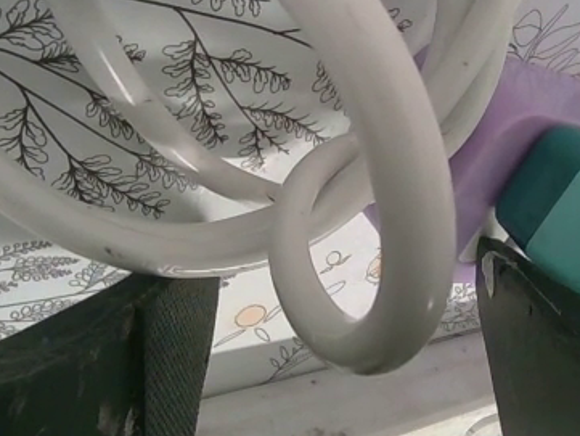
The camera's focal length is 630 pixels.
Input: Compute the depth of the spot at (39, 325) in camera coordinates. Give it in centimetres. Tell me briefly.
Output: The depth is 9.5 cm.
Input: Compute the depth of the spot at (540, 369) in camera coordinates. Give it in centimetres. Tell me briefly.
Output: The depth is 9.6 cm.
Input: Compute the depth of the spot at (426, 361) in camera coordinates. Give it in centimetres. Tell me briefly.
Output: The depth is 22.8 cm.
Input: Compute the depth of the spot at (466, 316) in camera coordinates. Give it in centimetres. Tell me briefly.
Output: The depth is 23.7 cm.
